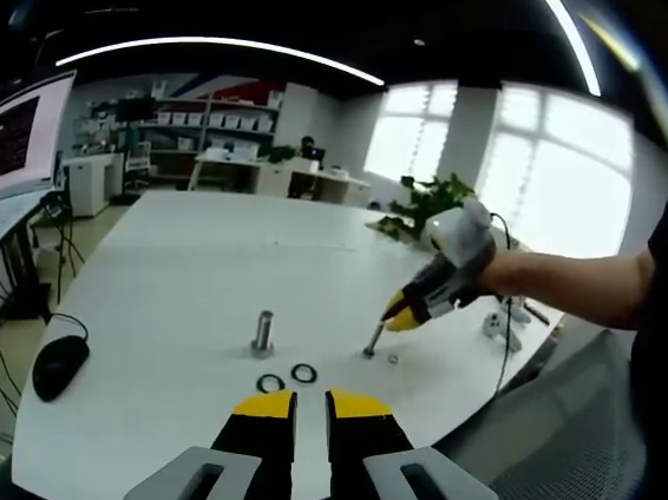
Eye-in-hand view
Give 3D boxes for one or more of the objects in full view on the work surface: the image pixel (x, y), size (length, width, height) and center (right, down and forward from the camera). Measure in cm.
- silver metal bolt: [261, 347], [3.0, 1.3, 6.4], [-9.0, 11.1, 29.9] cm

